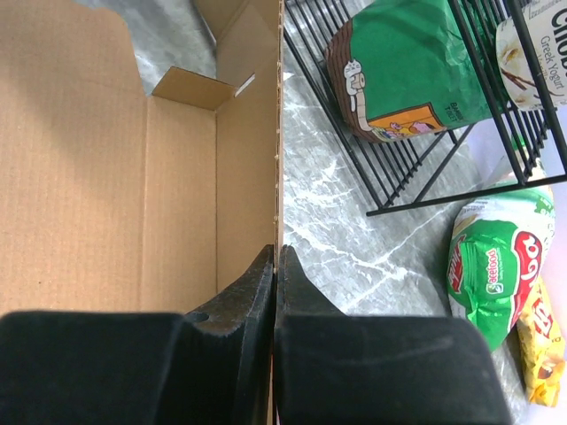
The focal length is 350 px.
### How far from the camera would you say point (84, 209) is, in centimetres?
19.2 cm

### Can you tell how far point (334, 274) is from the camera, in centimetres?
30.9 cm

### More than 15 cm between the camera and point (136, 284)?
yes

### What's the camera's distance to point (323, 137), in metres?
0.325 m

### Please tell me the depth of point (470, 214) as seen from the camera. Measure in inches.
15.8 in

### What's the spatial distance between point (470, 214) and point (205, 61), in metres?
0.330 m

